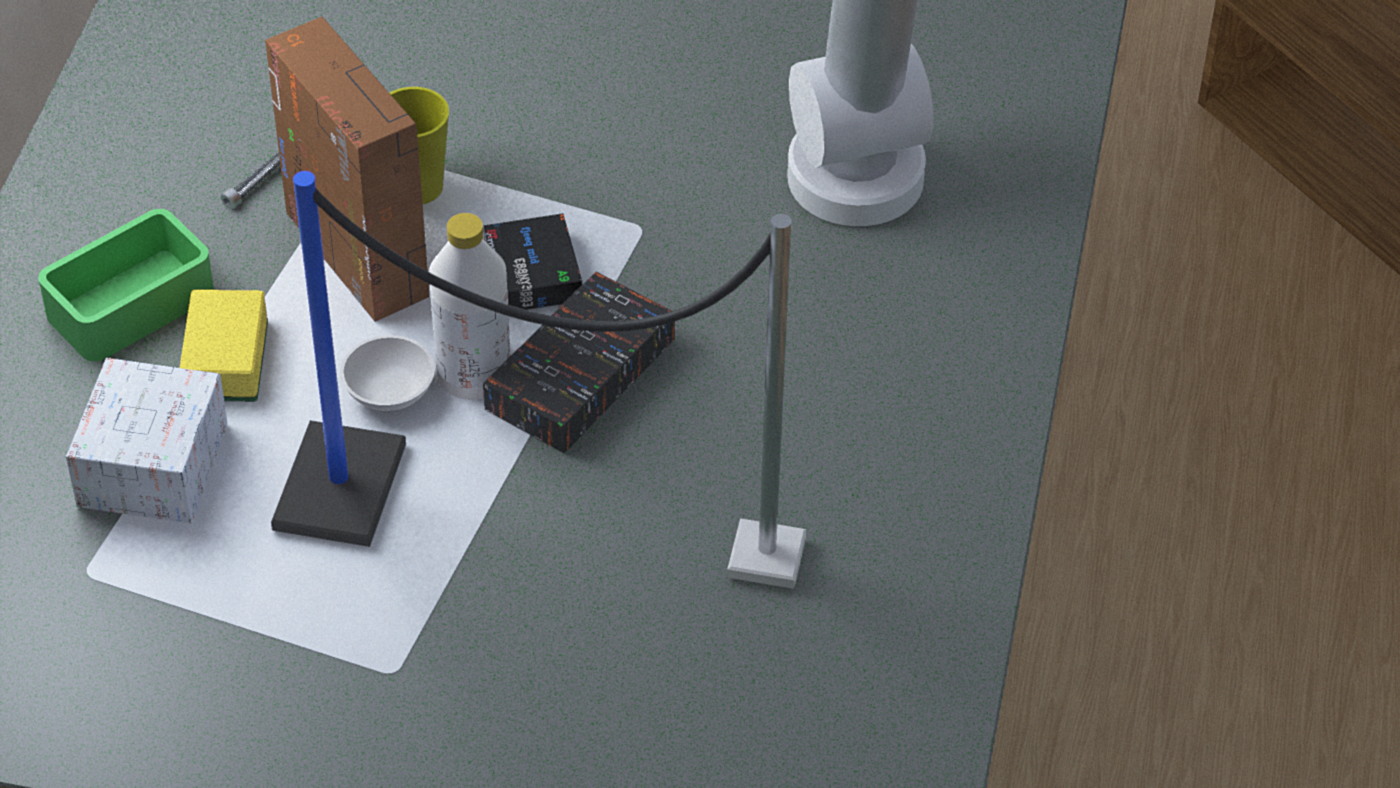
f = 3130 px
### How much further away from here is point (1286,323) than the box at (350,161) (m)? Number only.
1.30

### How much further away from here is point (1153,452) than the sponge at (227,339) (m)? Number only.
1.09

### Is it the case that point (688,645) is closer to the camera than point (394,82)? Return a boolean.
True

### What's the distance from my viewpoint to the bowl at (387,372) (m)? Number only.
2.75

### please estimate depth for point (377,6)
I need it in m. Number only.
3.08

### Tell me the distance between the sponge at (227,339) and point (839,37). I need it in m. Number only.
0.59

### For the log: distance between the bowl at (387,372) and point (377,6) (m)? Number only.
0.49

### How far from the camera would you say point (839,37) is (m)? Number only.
2.74

